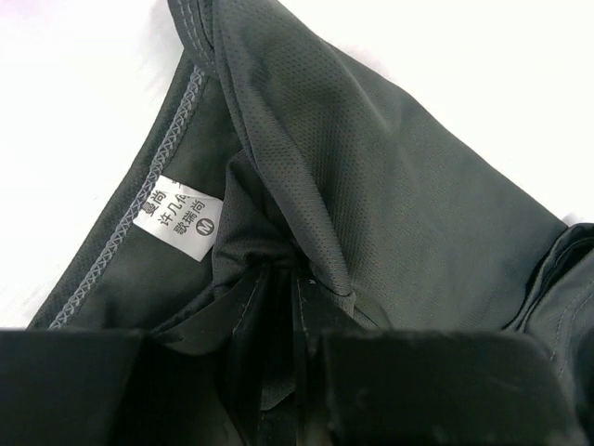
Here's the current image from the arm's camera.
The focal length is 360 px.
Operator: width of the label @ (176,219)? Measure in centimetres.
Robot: 2.8 centimetres.
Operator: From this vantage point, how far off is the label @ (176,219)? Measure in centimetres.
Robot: 13.5 centimetres.
